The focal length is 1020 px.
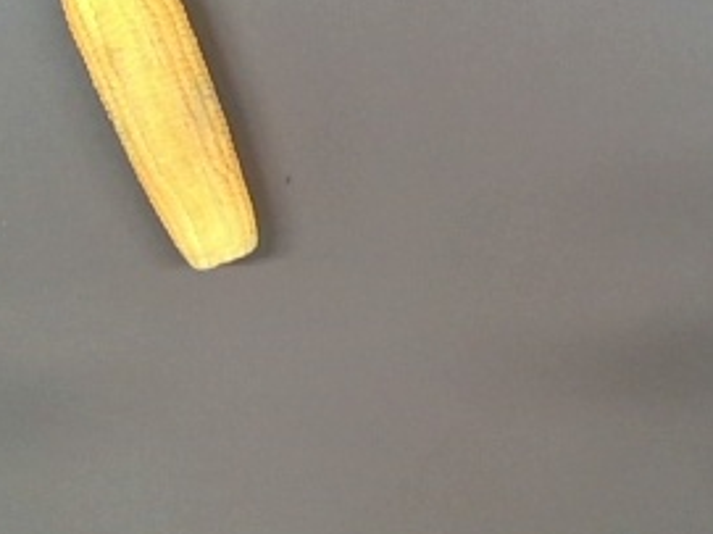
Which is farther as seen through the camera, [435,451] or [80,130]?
[435,451]

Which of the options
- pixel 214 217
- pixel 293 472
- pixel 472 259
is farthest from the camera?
pixel 293 472

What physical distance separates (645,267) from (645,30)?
0.12 meters

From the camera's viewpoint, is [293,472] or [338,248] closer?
[338,248]

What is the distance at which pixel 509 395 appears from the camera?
542 mm

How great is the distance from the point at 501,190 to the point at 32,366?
0.26 m

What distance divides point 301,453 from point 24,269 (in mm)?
175

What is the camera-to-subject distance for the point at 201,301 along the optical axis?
21.02 inches

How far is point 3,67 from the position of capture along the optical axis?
505 mm

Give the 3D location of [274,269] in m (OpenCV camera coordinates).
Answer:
(-0.042, 0.001, 0.528)

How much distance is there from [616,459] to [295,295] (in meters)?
0.20

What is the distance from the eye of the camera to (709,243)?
1.689ft

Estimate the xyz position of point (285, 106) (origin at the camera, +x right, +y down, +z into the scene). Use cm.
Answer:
(-3.5, -8.0, 50.5)

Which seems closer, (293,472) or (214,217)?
(214,217)

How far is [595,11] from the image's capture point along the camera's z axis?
48.6cm

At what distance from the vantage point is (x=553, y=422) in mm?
545

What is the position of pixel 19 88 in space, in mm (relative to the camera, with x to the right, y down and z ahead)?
(-166, -89, 508)

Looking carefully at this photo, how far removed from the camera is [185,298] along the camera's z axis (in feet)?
1.75

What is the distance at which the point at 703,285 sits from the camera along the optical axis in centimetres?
52.1

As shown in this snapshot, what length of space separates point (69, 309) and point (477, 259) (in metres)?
0.21

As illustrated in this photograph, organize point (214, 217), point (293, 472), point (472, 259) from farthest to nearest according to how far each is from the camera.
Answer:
1. point (293, 472)
2. point (472, 259)
3. point (214, 217)

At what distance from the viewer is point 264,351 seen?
540mm
